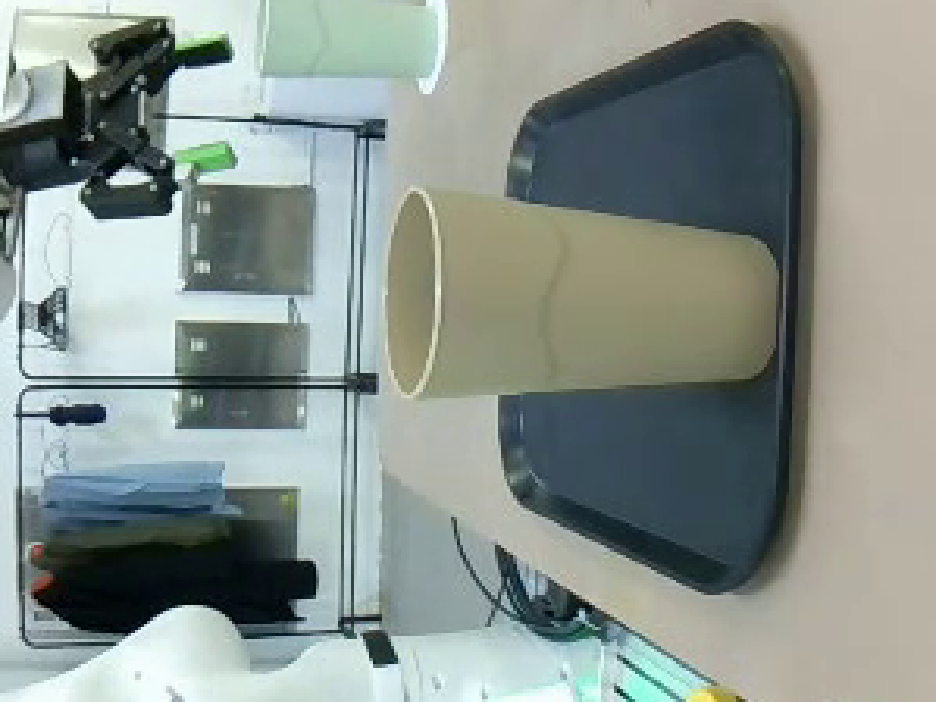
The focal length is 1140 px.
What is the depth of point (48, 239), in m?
4.122
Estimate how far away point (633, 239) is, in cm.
45.7
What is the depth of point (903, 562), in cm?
40.3
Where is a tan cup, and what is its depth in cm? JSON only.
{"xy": [514, 299], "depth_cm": 42.7}
